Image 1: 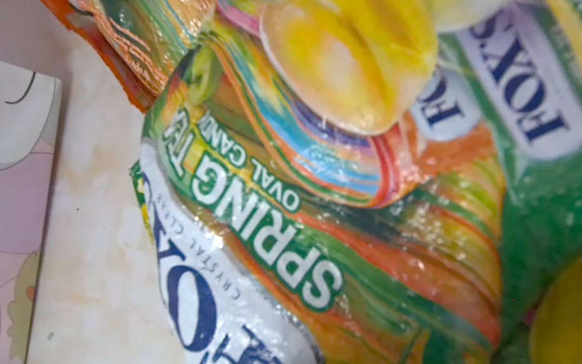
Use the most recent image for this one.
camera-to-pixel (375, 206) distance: 0.080 m.
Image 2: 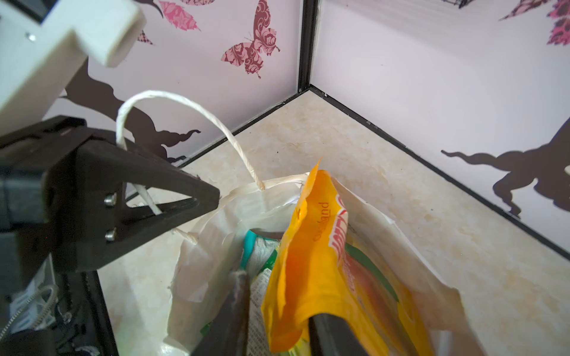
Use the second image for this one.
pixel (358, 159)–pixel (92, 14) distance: 0.525 m.
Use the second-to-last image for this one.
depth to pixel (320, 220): 0.086 m.
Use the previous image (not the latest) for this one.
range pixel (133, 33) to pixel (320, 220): 0.111 m.
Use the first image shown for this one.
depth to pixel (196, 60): 0.119 m.
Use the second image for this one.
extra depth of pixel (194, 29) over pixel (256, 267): 0.204 m.
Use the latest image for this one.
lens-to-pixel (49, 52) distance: 0.081 m.
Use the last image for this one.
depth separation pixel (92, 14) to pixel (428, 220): 0.342 m.
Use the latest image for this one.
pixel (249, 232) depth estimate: 0.218 m.
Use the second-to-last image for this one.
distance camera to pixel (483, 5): 0.073 m.
